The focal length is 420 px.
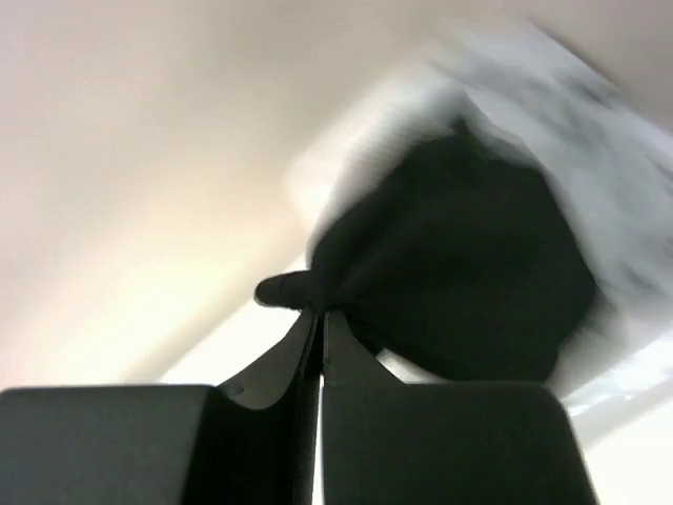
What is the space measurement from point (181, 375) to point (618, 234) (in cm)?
59.0

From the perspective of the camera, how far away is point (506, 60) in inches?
14.49

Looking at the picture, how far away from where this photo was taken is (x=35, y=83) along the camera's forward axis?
1.042 feet

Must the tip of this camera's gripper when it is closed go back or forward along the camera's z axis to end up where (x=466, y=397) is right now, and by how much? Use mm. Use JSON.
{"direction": "back", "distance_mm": 116}

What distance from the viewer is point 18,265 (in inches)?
16.89

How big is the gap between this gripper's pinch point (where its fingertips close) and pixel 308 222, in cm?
39.8

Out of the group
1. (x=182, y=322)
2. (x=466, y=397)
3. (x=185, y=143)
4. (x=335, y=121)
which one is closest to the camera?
(x=466, y=397)

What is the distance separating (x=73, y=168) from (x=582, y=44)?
1.470 feet

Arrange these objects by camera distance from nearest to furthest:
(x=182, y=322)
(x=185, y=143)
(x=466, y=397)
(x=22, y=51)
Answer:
(x=466, y=397) < (x=22, y=51) < (x=185, y=143) < (x=182, y=322)

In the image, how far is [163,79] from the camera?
1.149 feet

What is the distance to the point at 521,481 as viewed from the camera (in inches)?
1.15

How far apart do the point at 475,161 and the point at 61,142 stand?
1.177ft

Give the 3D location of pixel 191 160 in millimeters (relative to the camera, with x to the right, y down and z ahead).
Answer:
(-147, -96, 415)

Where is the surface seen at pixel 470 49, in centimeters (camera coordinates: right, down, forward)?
(14.2, -22.1, 43.9)

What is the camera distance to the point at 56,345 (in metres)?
0.535

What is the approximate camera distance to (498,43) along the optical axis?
37.9 centimetres

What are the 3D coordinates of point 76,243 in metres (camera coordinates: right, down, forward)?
(-0.279, -0.014, 0.436)

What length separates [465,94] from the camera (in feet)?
1.394

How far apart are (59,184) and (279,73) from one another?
0.231 metres

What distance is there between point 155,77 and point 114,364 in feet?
1.455

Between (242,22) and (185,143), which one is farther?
(185,143)

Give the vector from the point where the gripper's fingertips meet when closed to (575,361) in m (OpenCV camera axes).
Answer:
(0.207, 0.070, 0.200)

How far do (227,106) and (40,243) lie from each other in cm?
24.1

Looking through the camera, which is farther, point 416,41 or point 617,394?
point 416,41

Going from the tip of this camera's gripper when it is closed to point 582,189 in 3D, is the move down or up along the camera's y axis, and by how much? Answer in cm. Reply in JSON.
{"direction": "up", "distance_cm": 7.4}

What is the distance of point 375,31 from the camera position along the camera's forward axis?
38.7 cm

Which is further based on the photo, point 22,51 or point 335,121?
point 335,121
